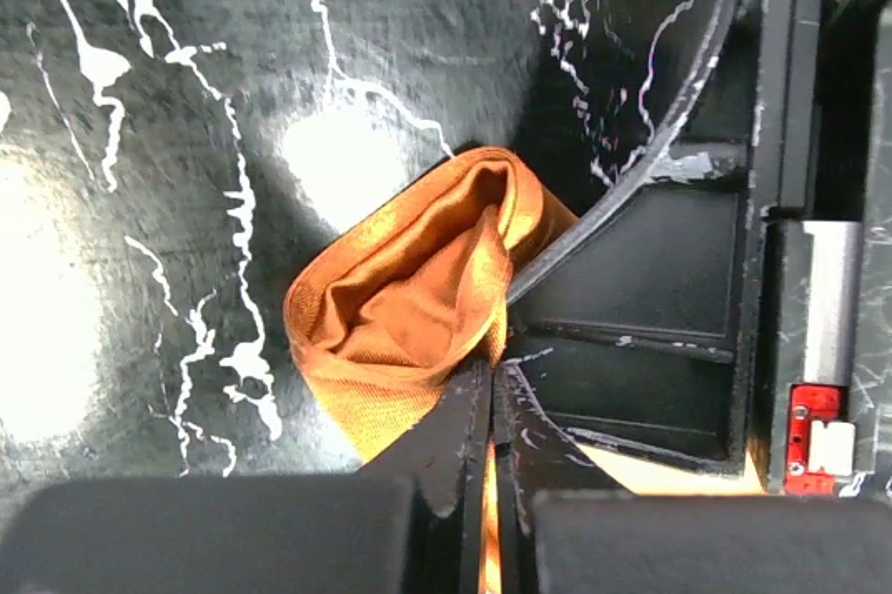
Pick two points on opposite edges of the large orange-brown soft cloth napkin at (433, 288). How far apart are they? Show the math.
Real span ≈ 7.2 cm
Opposite edges: (310, 383), (551, 197)
Apparent span = sqrt((551 - 310)^2 + (383 - 197)^2) = 304 px
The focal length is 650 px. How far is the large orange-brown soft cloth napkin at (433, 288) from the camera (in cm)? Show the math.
Distance from the camera = focal length * real span / apparent span = 650 * 7.2 / 304 = 15.4 cm
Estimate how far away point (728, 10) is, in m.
0.12
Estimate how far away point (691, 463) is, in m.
0.13
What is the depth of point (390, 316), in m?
0.15
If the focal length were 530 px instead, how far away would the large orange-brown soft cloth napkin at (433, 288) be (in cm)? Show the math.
Distance from the camera = focal length * real span / apparent span = 530 * 7.2 / 304 = 12.6 cm
